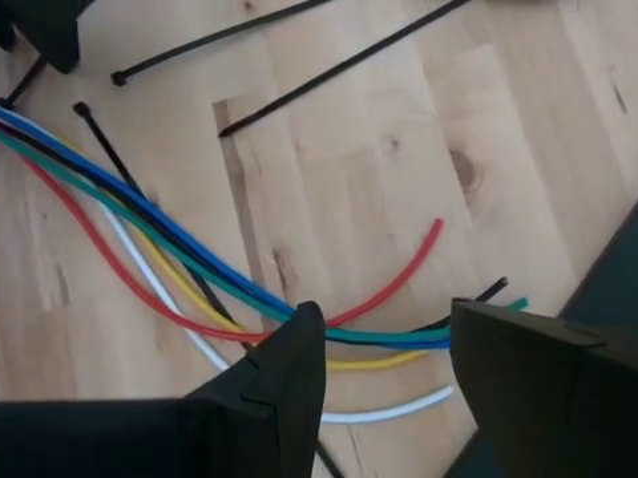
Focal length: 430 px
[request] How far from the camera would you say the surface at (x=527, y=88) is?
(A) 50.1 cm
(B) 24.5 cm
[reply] B
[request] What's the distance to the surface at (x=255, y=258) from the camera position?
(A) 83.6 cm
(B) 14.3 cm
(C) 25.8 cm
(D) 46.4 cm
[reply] C
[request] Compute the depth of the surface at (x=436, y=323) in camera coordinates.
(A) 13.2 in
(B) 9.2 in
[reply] B
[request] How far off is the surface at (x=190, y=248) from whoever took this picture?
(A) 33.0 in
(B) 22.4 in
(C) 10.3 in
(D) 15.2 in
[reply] C
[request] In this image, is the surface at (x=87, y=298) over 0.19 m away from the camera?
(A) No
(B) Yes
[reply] B
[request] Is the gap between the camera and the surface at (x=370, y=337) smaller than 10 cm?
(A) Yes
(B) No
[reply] B
